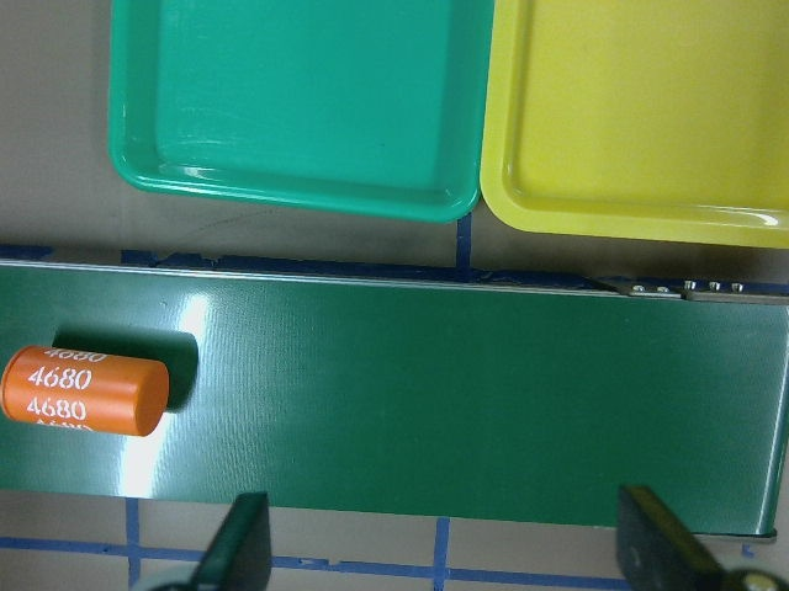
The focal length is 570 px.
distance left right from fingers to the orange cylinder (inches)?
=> left 8.2 inches
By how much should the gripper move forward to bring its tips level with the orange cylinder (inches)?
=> about 6.5 inches
